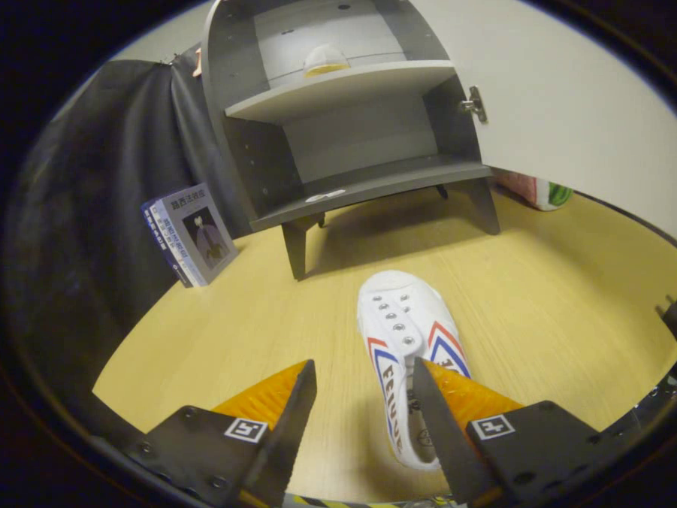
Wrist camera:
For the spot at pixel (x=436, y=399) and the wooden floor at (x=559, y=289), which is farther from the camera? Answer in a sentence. For the spot at pixel (x=436, y=399) versus the wooden floor at (x=559, y=289), the deeper object is the wooden floor at (x=559, y=289).
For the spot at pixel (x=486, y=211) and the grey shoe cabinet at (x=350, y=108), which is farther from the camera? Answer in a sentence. For the spot at pixel (x=486, y=211) versus the grey shoe cabinet at (x=350, y=108), the deeper object is the grey shoe cabinet at (x=350, y=108).
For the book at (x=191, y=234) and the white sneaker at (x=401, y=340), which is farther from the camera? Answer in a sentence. For the book at (x=191, y=234) versus the white sneaker at (x=401, y=340), the deeper object is the book.
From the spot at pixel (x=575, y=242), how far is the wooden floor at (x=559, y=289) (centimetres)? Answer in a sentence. The actual distance between the spot at pixel (x=575, y=242) and the wooden floor at (x=559, y=289) is close to 14.2 cm.
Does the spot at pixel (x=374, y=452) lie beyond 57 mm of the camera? yes
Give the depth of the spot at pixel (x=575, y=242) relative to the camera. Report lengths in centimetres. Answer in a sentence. The spot at pixel (x=575, y=242) appears at a camera distance of 24.4 cm.
